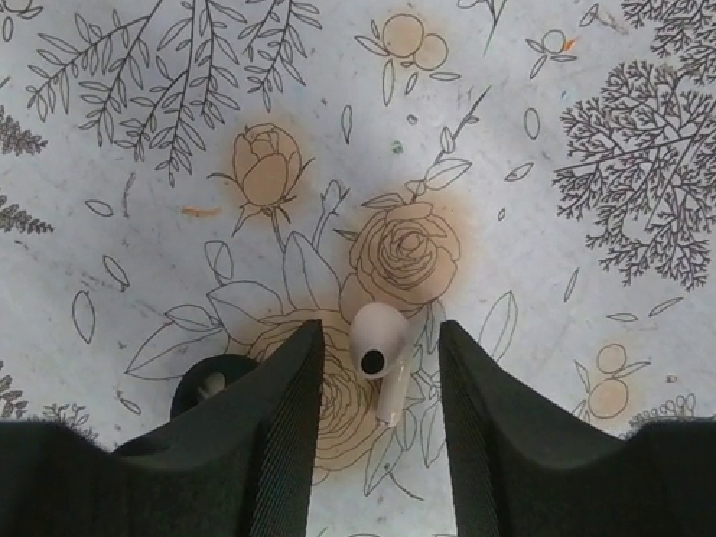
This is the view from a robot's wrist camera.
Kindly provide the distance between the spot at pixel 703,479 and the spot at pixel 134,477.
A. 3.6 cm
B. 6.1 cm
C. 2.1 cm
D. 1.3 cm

A

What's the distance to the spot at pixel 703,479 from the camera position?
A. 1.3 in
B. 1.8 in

A

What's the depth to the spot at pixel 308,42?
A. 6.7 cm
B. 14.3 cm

B

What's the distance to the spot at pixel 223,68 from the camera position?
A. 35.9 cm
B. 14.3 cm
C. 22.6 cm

B

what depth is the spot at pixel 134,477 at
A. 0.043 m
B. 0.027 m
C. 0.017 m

A

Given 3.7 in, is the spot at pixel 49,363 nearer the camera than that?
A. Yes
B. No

B

